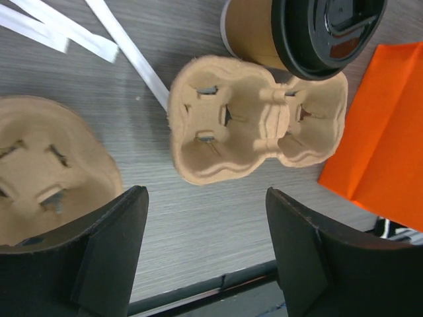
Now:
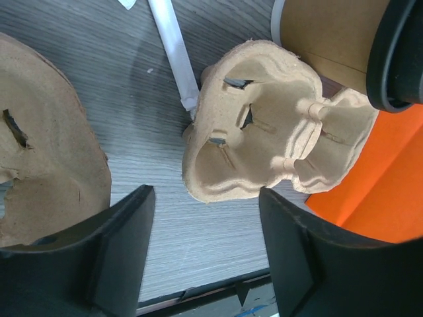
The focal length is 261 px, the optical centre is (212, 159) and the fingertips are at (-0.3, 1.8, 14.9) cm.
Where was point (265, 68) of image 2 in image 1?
[215, 74]
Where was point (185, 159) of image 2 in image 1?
[172, 153]
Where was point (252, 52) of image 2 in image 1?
[198, 66]
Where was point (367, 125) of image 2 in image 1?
[341, 96]
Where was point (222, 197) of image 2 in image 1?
[213, 179]
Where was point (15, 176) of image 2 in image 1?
[63, 186]
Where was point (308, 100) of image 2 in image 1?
[266, 89]
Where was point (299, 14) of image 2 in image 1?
[234, 29]
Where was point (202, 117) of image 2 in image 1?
[173, 120]
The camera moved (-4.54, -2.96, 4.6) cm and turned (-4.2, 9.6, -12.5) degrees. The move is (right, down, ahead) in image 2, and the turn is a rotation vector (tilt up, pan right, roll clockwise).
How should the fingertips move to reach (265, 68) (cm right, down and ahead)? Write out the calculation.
Match in image 1: (215, 74)
Lens distortion: small
With the camera's turn undone = (215, 74) rotated by (4.2, -9.6, 12.5) degrees = (192, 50)
Parallax in x = 192 - 265 = -73 px
Pixels from centre = 192 - 212 = -20 px
Depth = (focal length * move right - pixels from centre * move ahead) / parallax = (261 * (-4.54) - (-20) * 4.6) / (-73) = (-1184.94 - (-92)) / (-73) = -1092.94 / (-73) = 15.0 cm
Right of the camera = (x - centre x) * depth / focal length = (265 - 212) * 15.0 / 261 = 3.0 cm
Down from the camera = (y - centre y) * depth / focal length = (68 - 159) * 15.0 / 261 = -5.2 cm
From the fingertips = (right, down, depth) - fingertips = (3.0, -5.2, 15.0) - (-0.3, 1.8, 14.9) = (3.3, -7.0, 0.1) cm
Between the fingers? no
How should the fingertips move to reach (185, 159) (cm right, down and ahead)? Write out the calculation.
Match in image 1: (172, 153)
Lens distortion: small
With the camera's turn undone = (172, 153) rotated by (4.2, -9.6, 12.5) degrees = (130, 119)
Parallax in x = 130 - 185 = -55 px
Pixels from centre = 130 - 212 = -82 px
Depth = (focal length * move right - pixels from centre * move ahead) / parallax = (261 * (-4.54) - (-82) * 4.6) / (-55) = (-1184.94 - (-377.2)) / (-55) = -807.74 / (-55) = 14.7 cm
Right of the camera = (x - centre x) * depth / focal length = (185 - 212) * 14.7 / 261 = -1.5 cm
Down from the camera = (y - centre y) * depth / focal length = (159 - 159) * 14.7 / 261 = 0.0 cm
From the fingertips = (right, down, depth) - fingertips = (-1.5, 0.0, 14.7) - (-0.3, 1.8, 14.9) = (-1.2, -1.8, -0.2) cm
Between the fingers? maybe
